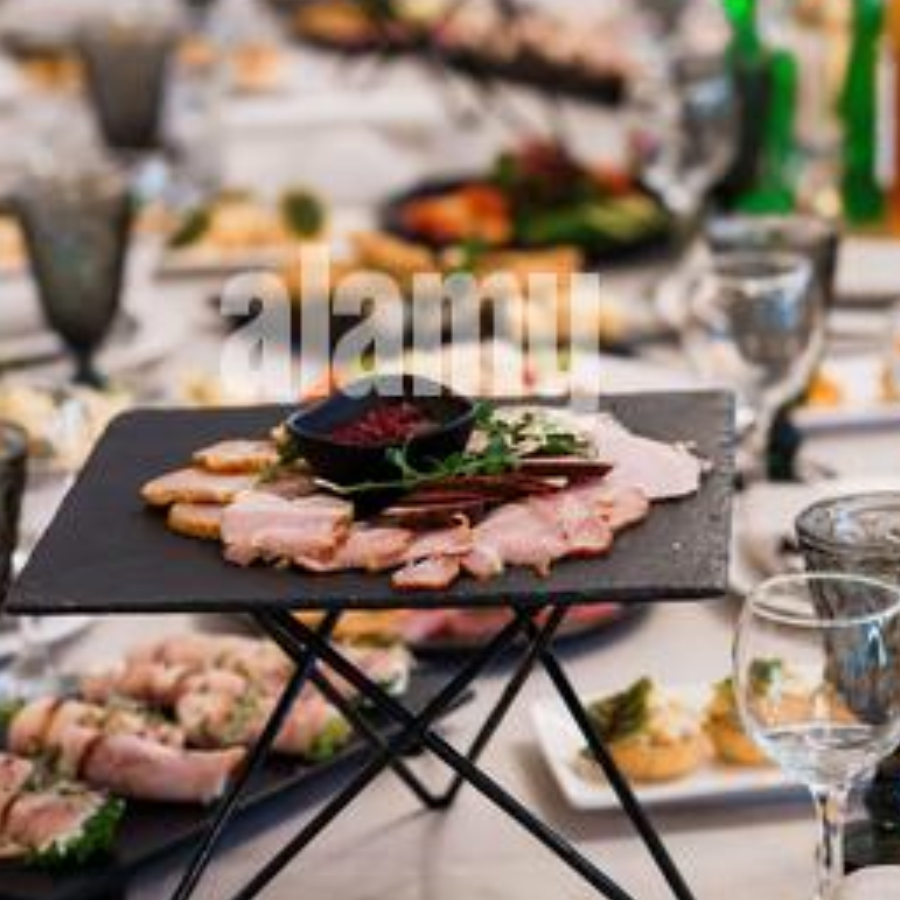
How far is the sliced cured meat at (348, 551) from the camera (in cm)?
143.8
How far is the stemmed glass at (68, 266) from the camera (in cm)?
223.3
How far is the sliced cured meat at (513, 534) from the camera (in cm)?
144.7
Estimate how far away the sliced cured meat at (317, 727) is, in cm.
167.0
